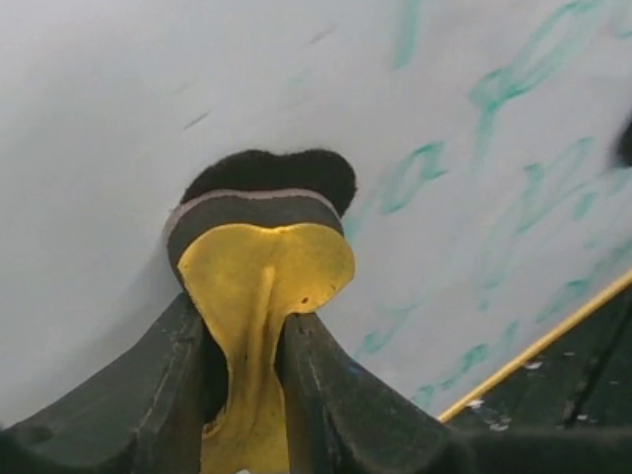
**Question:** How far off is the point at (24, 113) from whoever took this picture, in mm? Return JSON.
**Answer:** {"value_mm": 102}

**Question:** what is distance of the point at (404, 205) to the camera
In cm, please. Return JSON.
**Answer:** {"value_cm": 17.9}

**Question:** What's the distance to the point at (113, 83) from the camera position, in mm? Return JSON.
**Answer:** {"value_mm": 107}

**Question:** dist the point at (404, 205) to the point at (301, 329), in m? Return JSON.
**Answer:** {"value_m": 0.067}

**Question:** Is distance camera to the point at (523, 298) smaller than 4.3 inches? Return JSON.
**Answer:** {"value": false}

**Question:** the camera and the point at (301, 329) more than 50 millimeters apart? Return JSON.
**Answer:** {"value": true}

